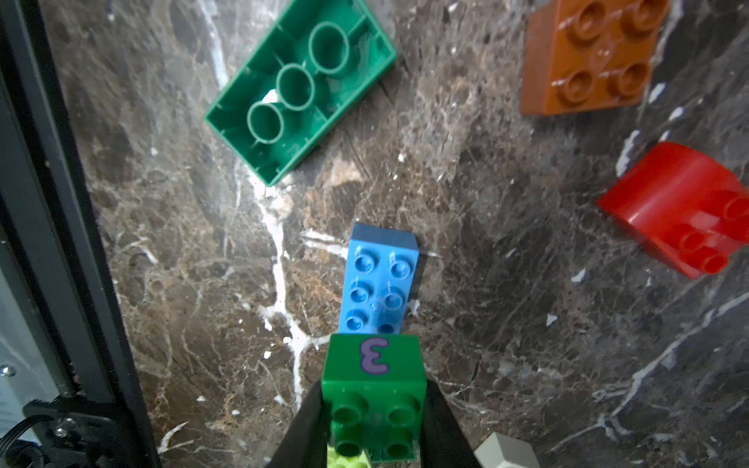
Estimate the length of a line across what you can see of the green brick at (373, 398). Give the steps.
Actual size ≈ 3.0 cm
Endpoints: (323, 398), (424, 399)
Apparent size = sqrt((424 - 323)^2 + (399 - 398)^2) = 101 px
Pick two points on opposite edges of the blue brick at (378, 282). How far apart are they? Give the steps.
Actual size ≈ 3.1 cm
Endpoints: (344, 277), (410, 287)
Apparent size = sqrt((410 - 344)^2 + (287 - 277)^2) = 67 px
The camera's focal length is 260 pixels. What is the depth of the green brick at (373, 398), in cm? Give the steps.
Distance = focal length * actual size / apparent size = 260 * 3.0 / 101 = 7.7 cm
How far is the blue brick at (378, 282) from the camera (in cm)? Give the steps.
Distance = focal length * actual size / apparent size = 260 * 3.1 / 67 = 12.0 cm
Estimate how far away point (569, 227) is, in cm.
12.9
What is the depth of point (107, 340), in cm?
17.2
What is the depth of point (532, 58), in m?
0.097
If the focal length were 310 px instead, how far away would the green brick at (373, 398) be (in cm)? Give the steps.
Distance = focal length * actual size / apparent size = 310 * 3.0 / 101 = 9.2 cm
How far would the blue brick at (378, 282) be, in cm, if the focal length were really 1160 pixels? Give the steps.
Distance = focal length * actual size / apparent size = 1160 * 3.1 / 67 = 53.7 cm
